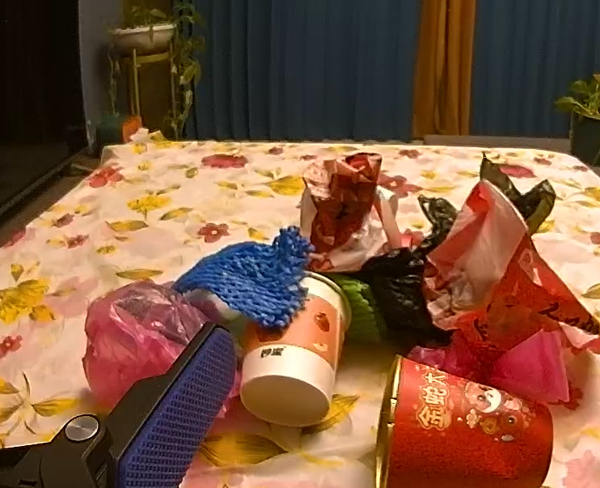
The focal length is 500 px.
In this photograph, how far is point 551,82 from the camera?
2.860 m

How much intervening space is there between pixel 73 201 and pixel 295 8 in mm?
2691

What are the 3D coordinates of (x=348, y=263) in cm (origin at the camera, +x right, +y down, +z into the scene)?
(3.1, 1.3, 32.4)

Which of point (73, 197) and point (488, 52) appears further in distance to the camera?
point (488, 52)

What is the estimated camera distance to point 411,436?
221 mm

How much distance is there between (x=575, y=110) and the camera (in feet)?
4.080

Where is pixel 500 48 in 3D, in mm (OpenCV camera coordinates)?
(1262, -1277, 2825)

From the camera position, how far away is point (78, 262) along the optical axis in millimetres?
481

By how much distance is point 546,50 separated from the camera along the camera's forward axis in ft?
9.110

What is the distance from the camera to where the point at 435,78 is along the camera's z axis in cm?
297.5

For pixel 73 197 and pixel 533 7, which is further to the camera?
pixel 533 7

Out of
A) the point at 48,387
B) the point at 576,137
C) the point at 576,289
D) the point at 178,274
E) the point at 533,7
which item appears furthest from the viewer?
the point at 533,7

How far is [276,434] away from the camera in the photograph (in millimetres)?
285

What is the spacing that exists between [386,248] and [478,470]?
0.549 feet

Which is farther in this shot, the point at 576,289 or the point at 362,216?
the point at 576,289

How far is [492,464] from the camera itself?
21.1cm

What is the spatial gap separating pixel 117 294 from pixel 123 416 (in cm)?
20.7

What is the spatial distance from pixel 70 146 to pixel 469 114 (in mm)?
2463

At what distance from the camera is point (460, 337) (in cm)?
29.1

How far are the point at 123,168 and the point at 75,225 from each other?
198 millimetres

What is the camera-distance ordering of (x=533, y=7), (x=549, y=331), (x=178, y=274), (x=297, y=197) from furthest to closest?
(x=533, y=7) → (x=297, y=197) → (x=178, y=274) → (x=549, y=331)

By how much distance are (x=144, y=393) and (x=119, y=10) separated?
255.0cm

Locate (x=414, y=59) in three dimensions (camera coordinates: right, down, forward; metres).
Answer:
(0.704, -1.184, 2.945)
